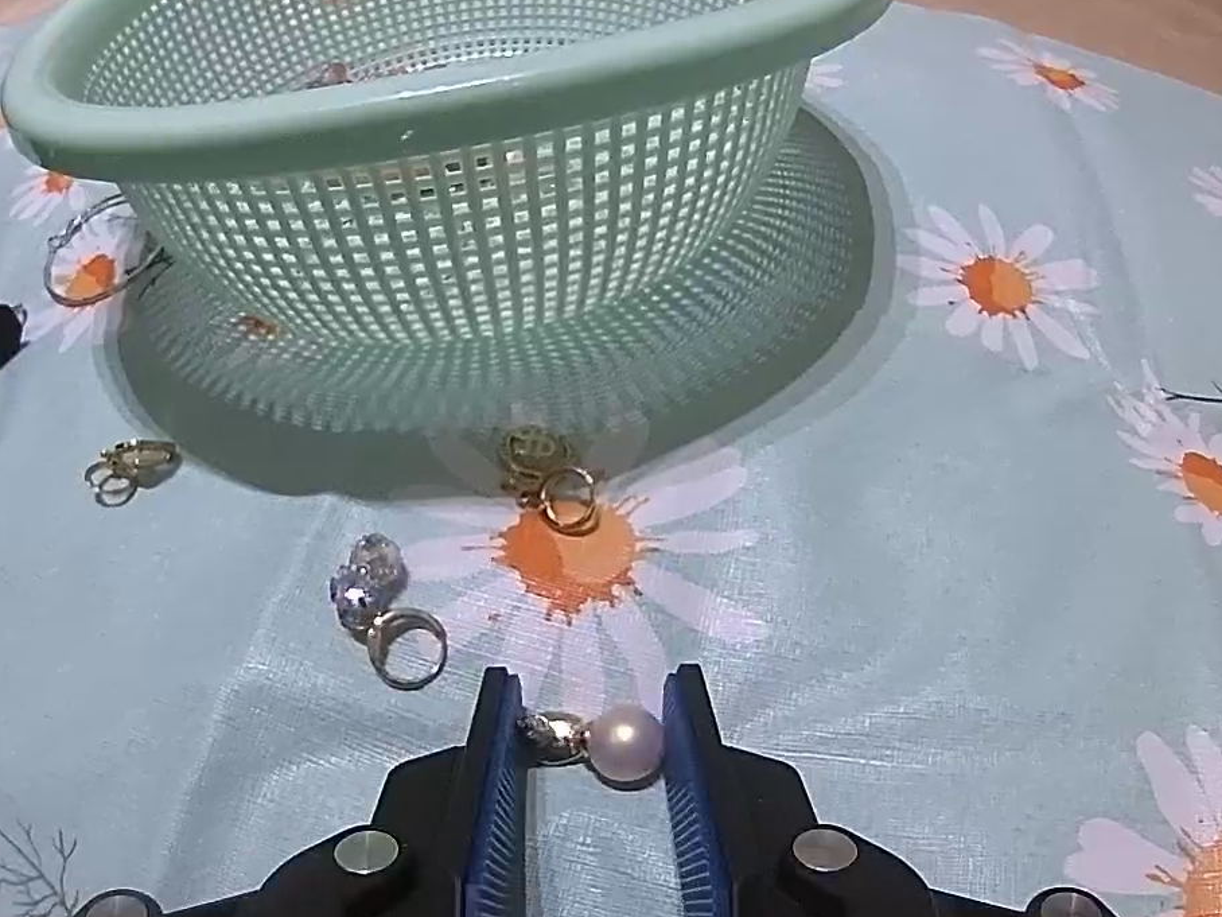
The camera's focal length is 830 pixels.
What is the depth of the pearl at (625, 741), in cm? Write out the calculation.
Actual size ≈ 1.2 cm
Opposite edges: (625, 704), (625, 787)
Size in the image = 787 - 704 = 83 px
Depth = focal length × actual size / size in the image = 830 × 1.2 / 83 = 12.0 cm
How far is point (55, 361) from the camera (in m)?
0.182
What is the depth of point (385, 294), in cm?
14.7
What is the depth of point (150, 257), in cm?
20.7
